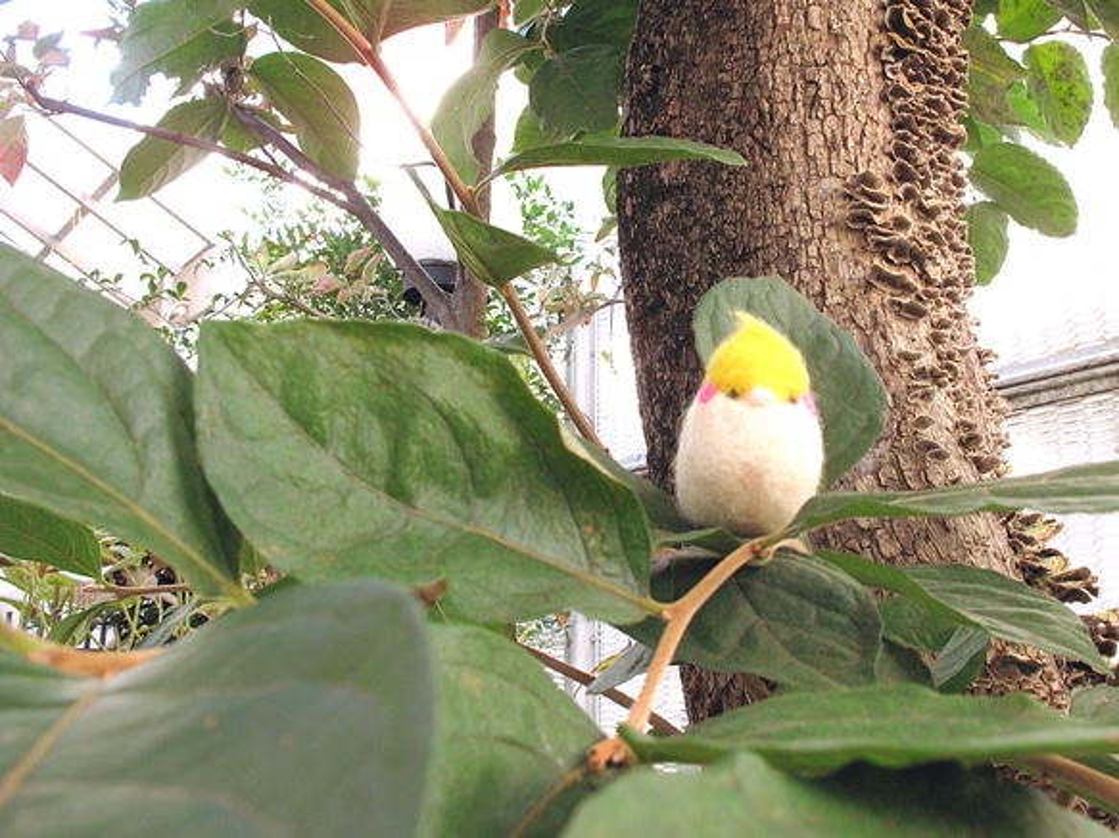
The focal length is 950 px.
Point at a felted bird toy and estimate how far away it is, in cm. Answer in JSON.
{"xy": [749, 436], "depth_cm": 26.0}
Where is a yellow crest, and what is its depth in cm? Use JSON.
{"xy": [759, 361], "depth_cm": 26.2}
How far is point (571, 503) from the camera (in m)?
0.226
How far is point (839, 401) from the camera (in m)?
0.300
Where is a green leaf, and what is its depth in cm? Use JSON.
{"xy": [411, 468], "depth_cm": 21.5}
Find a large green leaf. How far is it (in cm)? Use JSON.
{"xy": [824, 804], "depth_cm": 15.0}
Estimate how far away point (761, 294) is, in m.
0.327
